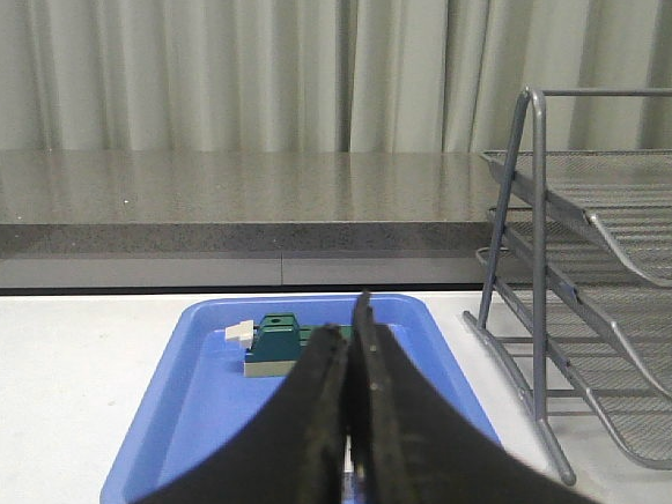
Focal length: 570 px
Q1. dist the surface at (629, 404) to the tray at (198, 408)? Tell me briefly.
A1. I'd say 14.3 inches.

Q2. Between the tray at (198, 408) and the surface at (54, 96), which is further from where the shot was taken? Tell me briefly.
A2. The surface at (54, 96) is the more distant one.

Q3. From where the camera sits, does the surface at (598, 36) lie nearer than the surface at (525, 109)?
A3. No.

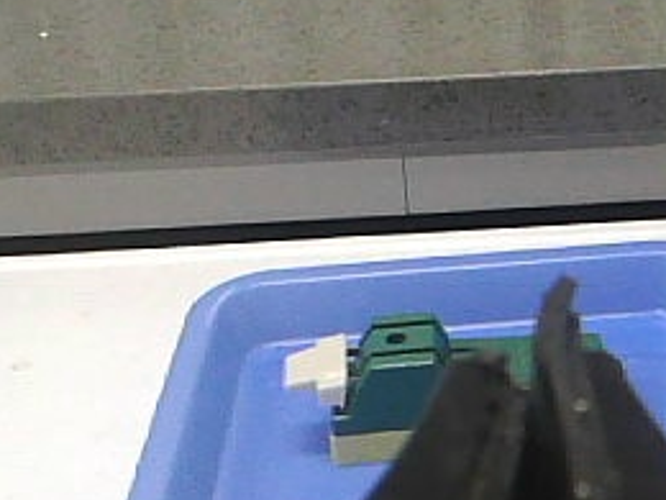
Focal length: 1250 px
Q4. dist the surface at (347, 1) to the surface at (377, 465)? Tell me briefly.
A4. I'd say 15.2 inches.

Q5. Between the green block at (393, 385) and the surface at (347, 1), which is further from where the shot was taken? Tell me briefly.
A5. The surface at (347, 1) is the more distant one.

Q6. From where the camera sits, does the surface at (324, 39) lie nearer than the tray at (242, 491)?
A6. No.

